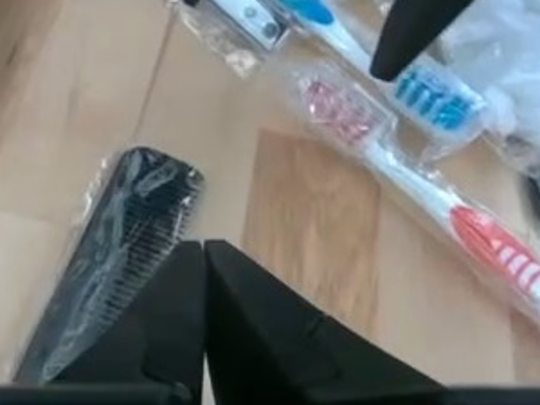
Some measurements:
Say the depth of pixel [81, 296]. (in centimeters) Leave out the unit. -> 17.5
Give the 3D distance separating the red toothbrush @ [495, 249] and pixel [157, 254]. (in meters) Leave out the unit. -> 0.115
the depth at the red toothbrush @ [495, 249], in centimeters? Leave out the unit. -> 21.7
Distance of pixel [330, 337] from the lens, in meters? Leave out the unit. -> 0.071
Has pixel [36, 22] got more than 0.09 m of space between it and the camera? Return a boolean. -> true
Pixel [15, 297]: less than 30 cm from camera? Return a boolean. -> true
